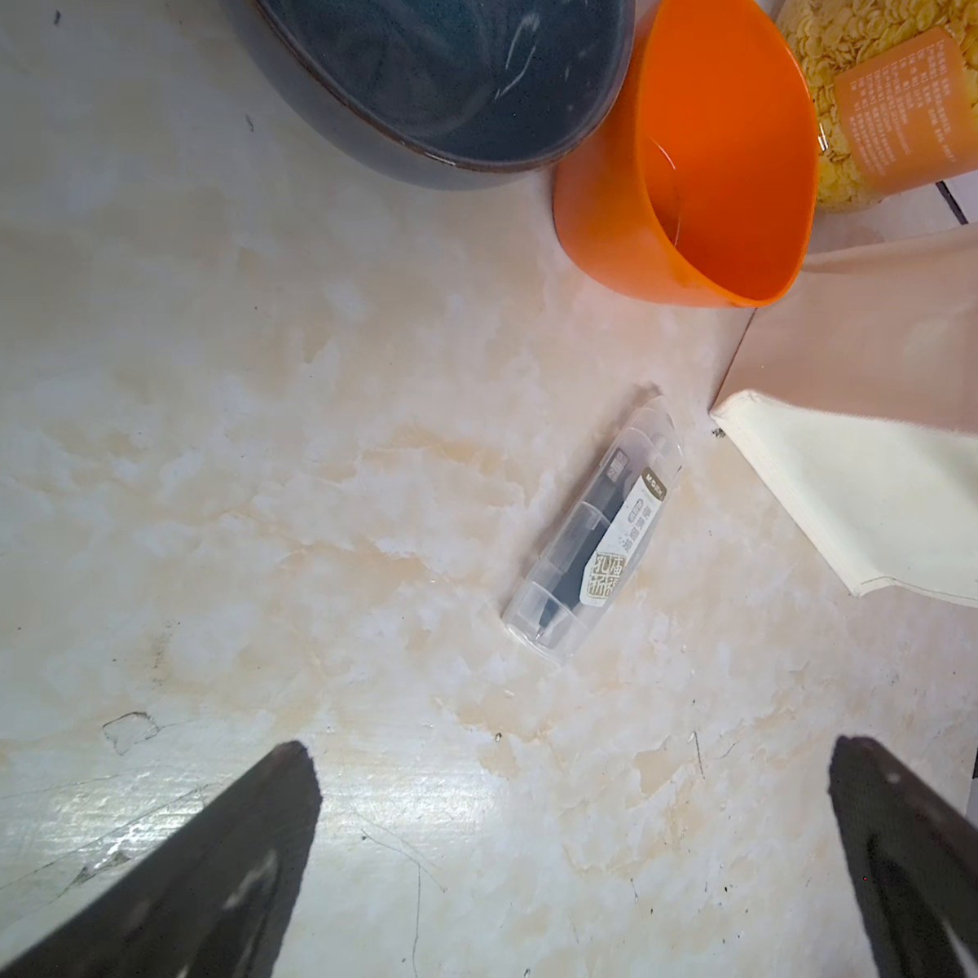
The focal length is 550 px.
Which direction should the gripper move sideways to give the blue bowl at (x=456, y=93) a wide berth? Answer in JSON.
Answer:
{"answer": "right"}
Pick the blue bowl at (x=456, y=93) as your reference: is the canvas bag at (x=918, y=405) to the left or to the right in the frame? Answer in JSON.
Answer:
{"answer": "right"}
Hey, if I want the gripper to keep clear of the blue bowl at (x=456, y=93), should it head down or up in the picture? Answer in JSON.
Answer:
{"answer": "down"}
